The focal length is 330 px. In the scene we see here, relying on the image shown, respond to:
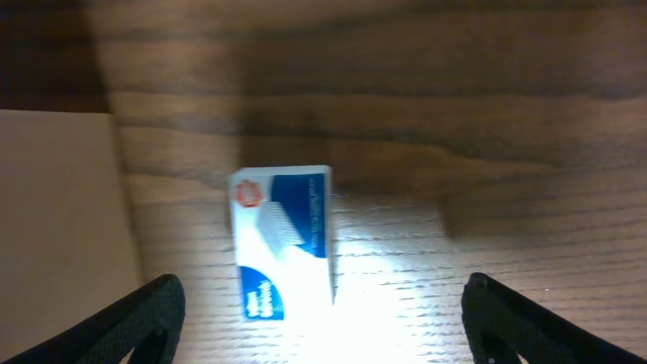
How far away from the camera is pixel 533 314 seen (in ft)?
0.222

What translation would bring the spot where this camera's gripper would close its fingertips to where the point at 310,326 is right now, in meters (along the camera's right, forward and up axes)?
(-0.004, 0.031, -0.021)

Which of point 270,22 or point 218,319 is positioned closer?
point 270,22

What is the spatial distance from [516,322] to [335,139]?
71 mm

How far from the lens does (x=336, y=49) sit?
0.347ft

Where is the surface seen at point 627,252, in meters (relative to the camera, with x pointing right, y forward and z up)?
(0.100, 0.106, -0.023)

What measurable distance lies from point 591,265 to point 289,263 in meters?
0.101

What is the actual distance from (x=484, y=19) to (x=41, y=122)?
5.25 inches

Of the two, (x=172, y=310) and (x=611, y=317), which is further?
(x=611, y=317)

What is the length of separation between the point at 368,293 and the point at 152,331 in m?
0.072

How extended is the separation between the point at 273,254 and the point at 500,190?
0.077m

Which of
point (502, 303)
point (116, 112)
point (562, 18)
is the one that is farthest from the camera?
point (116, 112)

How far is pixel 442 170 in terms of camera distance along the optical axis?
109mm

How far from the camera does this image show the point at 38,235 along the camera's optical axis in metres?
0.089

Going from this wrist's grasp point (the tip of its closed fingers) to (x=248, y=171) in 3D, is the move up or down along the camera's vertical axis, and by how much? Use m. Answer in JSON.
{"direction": "up", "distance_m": 0.038}

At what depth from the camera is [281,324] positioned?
128mm

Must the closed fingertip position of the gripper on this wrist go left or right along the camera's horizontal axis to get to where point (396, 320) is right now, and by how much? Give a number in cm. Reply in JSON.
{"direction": "right", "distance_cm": 2.8}

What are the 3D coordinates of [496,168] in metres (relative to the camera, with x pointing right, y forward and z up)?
(0.058, 0.106, 0.004)

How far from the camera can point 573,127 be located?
0.101m

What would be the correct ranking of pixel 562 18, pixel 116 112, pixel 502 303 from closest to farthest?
pixel 502 303
pixel 562 18
pixel 116 112

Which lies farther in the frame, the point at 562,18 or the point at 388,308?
the point at 388,308

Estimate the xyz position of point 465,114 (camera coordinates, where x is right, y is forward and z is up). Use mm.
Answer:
(46, 105, 21)

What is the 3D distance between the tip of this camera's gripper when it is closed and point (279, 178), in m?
0.038

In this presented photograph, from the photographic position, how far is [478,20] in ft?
0.325

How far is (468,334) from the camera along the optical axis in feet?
0.303

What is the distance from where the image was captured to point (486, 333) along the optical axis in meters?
0.083
